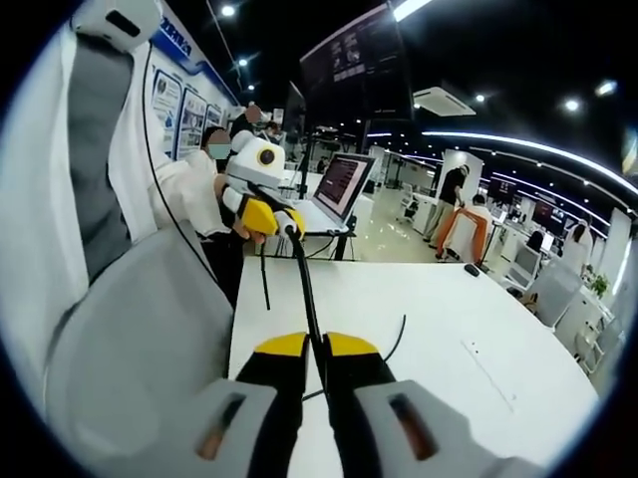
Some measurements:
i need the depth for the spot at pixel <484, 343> 416 millimetres.
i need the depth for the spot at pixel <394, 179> 5503 millimetres.
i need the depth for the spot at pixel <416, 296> 627 millimetres.
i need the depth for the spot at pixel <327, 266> 733 millimetres.
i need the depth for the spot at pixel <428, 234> 3709 millimetres.
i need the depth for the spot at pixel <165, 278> 264 millimetres.
